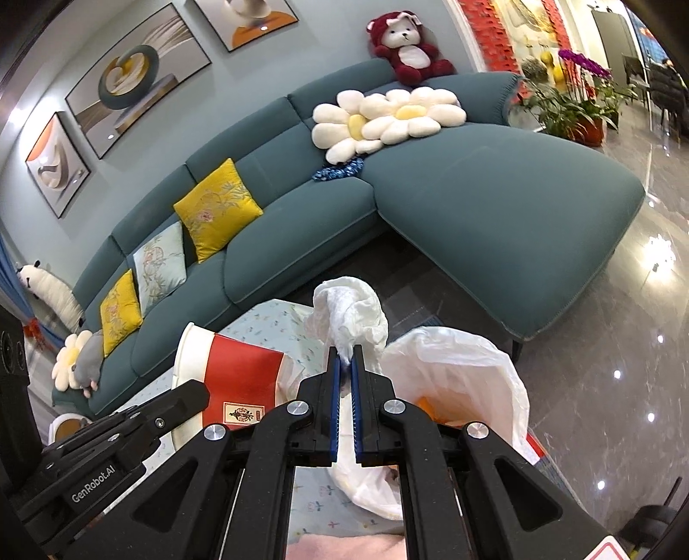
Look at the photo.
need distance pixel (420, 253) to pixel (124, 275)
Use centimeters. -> Roughly 175.3 centimeters.
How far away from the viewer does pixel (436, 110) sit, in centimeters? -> About 101.3 centimeters.
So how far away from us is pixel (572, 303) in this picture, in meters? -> Its depth is about 0.409 meters.
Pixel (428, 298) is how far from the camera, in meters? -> The depth is 0.988 meters.
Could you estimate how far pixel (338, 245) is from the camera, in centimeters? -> 102.7 centimeters from the camera.
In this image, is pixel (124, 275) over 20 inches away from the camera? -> Yes.
